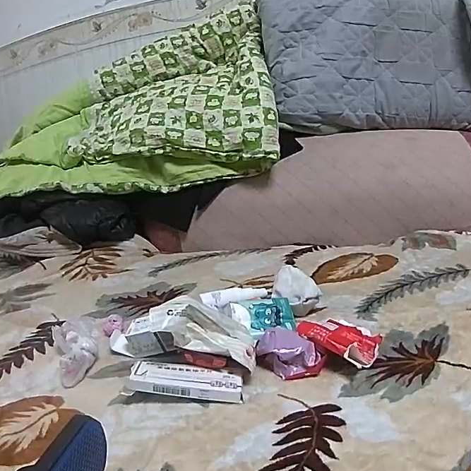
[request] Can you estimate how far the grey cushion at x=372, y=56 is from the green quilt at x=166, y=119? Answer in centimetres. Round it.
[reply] I get 46 centimetres.
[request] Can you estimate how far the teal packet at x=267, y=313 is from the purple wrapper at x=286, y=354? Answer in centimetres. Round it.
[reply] I get 8 centimetres.
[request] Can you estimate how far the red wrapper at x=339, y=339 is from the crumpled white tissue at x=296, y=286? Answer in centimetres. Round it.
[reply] I get 13 centimetres.
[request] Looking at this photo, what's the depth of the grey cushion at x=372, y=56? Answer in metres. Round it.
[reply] I'd estimate 0.84 metres.
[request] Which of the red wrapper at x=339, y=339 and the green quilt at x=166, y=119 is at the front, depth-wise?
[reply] The red wrapper is nearer.
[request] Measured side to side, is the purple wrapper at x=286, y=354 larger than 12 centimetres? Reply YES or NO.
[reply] NO
